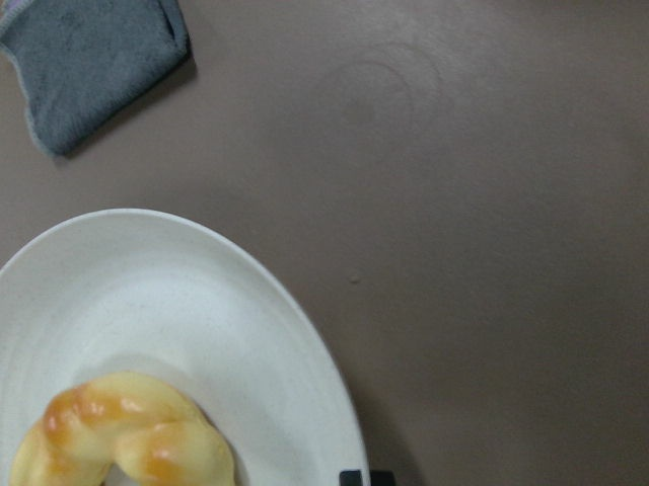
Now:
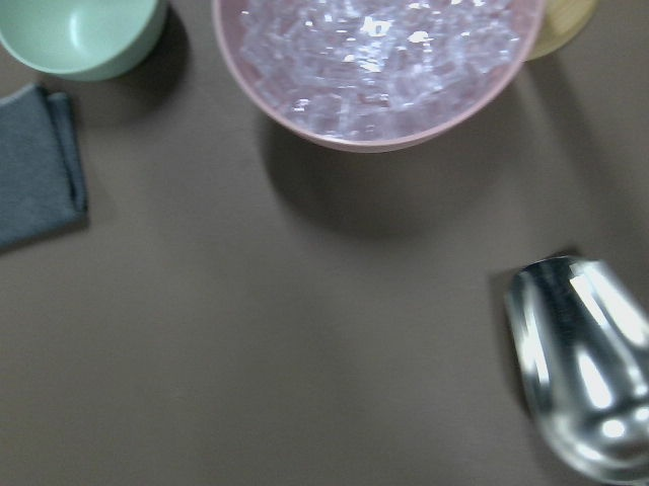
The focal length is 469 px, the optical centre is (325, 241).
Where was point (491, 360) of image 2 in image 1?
out of view
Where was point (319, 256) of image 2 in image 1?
out of view
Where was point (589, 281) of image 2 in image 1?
out of view
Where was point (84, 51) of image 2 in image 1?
out of view
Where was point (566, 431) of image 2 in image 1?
out of view
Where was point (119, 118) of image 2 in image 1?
out of view
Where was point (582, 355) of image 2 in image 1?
out of view
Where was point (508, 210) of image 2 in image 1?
out of view
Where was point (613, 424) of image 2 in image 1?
out of view
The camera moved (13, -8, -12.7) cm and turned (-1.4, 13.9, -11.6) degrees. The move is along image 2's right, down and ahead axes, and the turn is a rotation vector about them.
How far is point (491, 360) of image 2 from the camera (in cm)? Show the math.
Match in image 1: out of view, so can't triangulate
Depth by eye ≈ 34.1 cm
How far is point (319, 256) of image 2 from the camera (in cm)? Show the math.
Match in image 1: out of view, so can't triangulate
Depth by eye ≈ 36.1 cm
